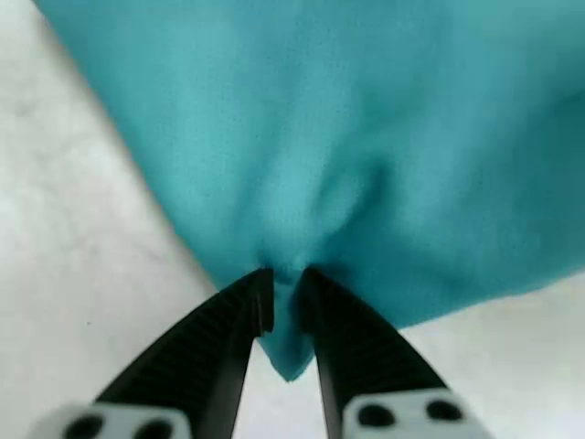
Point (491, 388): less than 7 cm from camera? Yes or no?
No
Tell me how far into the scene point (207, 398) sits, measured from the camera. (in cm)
In camera coordinates, point (207, 398) has a depth of 8.1 cm.
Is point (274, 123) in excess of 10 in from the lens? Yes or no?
No
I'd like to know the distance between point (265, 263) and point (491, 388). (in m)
The segment joining point (265, 263) and point (491, 388) has a length of 0.085 m.
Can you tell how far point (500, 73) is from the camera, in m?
Looking through the camera, point (500, 73) is about 0.111 m away.
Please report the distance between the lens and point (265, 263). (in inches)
From the lens, point (265, 263) is about 5.1 in away.
